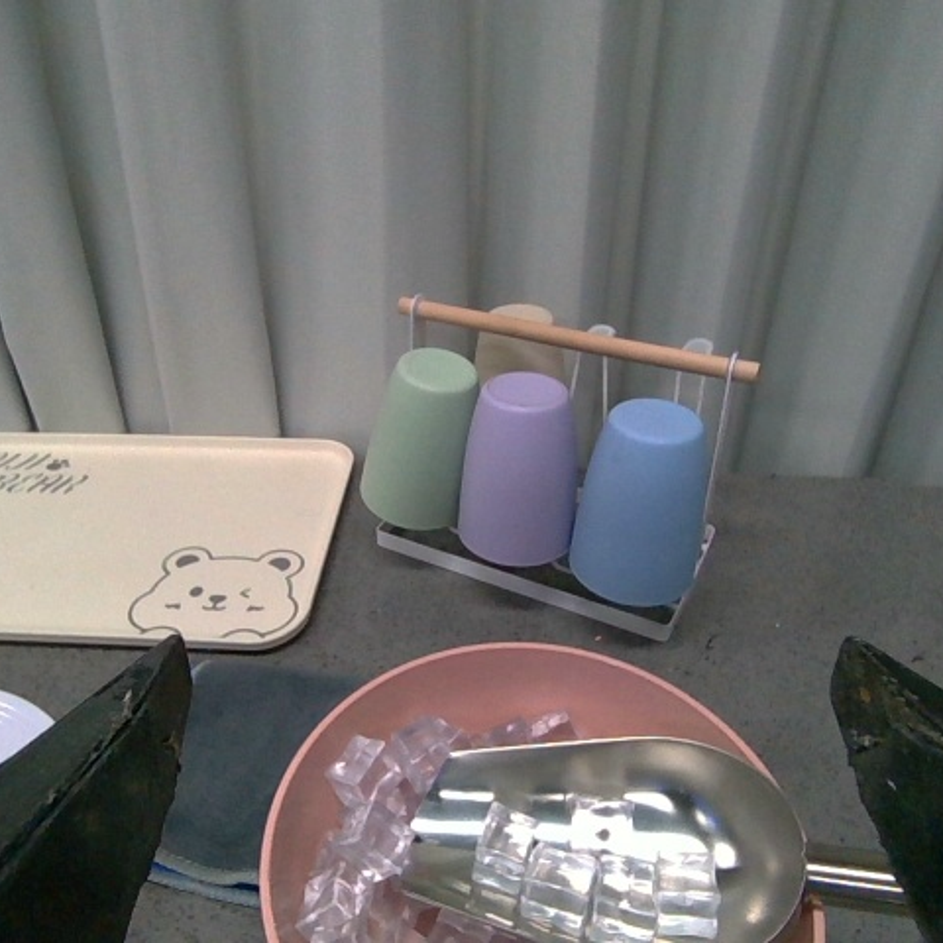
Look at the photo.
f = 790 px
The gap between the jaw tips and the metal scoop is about 238 mm.
